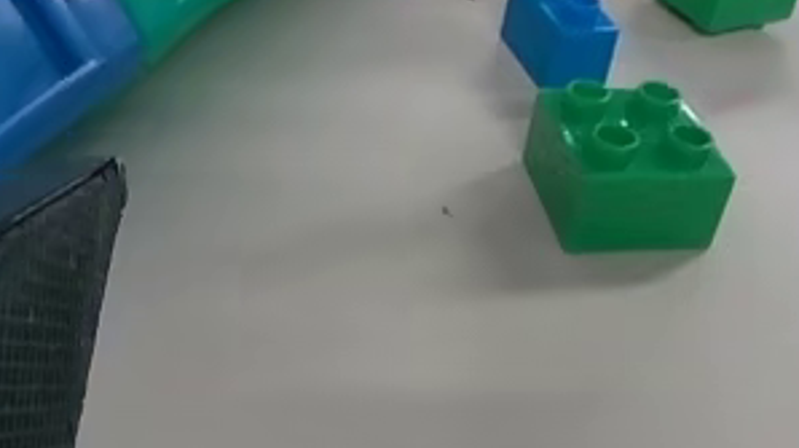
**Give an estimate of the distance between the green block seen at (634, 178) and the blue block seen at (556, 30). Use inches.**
The segment joining the green block seen at (634, 178) and the blue block seen at (556, 30) has a length of 2.4in.

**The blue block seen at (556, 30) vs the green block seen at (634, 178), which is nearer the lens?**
Comparing the blue block seen at (556, 30) with the green block seen at (634, 178), the nearer to the camera is the green block.

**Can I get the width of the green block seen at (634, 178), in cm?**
Width-wise, the green block seen at (634, 178) comes in at 4.2cm.

